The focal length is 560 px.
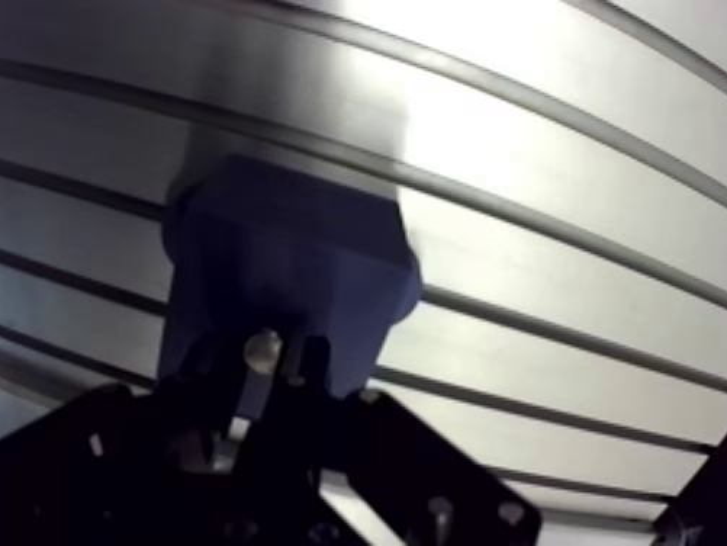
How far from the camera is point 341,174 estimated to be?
0.23 meters

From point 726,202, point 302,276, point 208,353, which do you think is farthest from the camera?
point 726,202

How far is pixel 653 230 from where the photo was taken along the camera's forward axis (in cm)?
24.1

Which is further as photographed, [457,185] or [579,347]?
[579,347]

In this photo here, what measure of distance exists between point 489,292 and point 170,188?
153mm

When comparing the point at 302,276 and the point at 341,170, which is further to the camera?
the point at 341,170

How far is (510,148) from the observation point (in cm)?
22.6

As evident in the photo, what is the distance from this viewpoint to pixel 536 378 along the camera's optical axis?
27.9cm

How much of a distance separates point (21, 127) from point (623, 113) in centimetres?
27.4

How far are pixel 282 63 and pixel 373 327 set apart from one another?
11.2 centimetres

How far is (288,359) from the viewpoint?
0.17m

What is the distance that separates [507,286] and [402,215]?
0.06 m

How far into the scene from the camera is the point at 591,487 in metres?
0.33

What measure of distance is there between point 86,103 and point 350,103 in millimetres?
117

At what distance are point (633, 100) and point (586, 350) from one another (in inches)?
5.11

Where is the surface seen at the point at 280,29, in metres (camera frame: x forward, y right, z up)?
(0.204, -0.033, 0.097)

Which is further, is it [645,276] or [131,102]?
[645,276]

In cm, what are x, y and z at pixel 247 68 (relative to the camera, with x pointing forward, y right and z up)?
(21.1, -4.7, 8.3)

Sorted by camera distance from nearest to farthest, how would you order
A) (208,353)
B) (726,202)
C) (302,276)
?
(208,353), (302,276), (726,202)

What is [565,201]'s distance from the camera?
0.24 metres

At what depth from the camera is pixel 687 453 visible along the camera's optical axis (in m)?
0.31

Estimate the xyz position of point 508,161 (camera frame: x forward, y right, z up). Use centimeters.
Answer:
(22.9, 6.2, 4.7)

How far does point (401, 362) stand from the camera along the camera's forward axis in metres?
0.27
